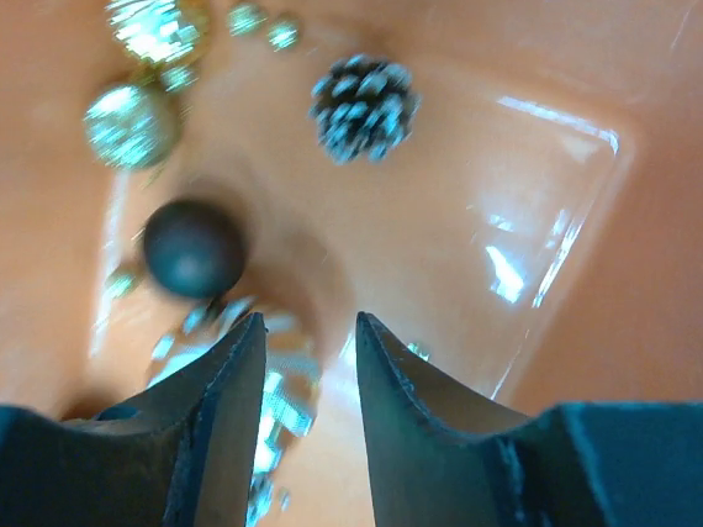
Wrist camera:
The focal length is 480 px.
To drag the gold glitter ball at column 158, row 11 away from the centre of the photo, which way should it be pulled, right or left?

left

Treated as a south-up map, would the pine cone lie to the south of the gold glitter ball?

no

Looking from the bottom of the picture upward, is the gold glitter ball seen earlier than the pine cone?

no

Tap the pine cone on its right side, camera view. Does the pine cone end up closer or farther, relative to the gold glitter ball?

closer

